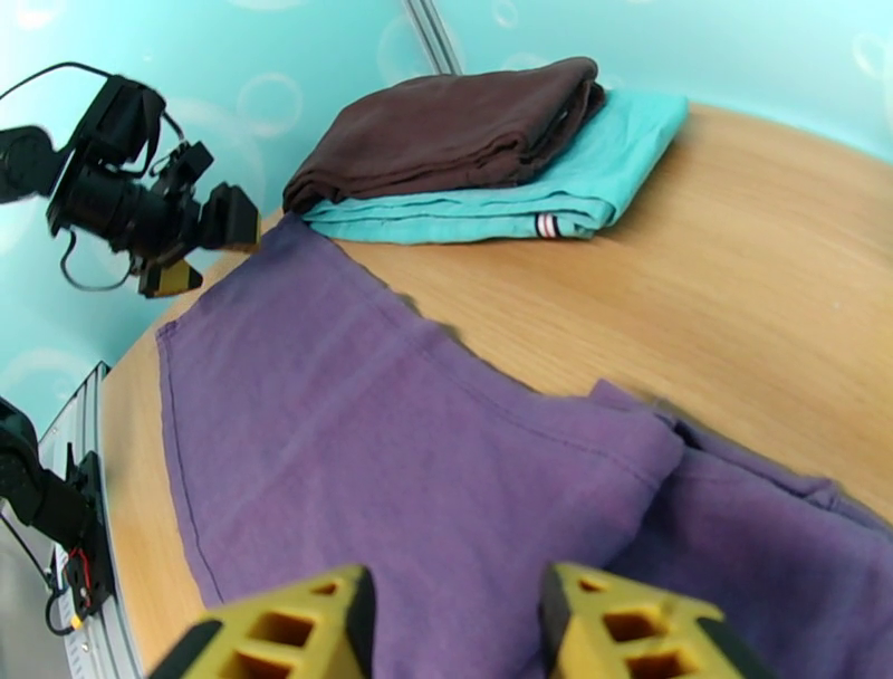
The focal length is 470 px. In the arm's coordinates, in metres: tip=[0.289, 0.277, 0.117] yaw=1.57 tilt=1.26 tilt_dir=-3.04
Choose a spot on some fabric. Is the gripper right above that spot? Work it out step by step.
Fabric: at (432, 133)
Spot straight below the gripper: (545, 642)
Error right in the image ≈ -0.037 m
Error up in the image ≈ 0.390 m
Image right, in the arm's axes = (cos(yaw), sin(yaw)) = (cos(1.57), sin(1.57)) = (0.001, 1.000)
Image up, in the arm's axes = (-sin(yaw), cos(yaw)) = (-1.000, 0.001)
Move = error right * image right + error up * image up = -0.037 * (0.001, 1.000) + 0.390 * (-1.000, 0.001) = (-0.390, -0.037) m
Target = tip + move = (0.289, 0.277) + (-0.390, -0.037) = (-0.101, 0.240) m
Distance to move = sqrt((-0.390)^2 + (-0.037)^2) = 0.392 m
Lined up (within 0.02 m)? 0.392 >= 0.02, so no
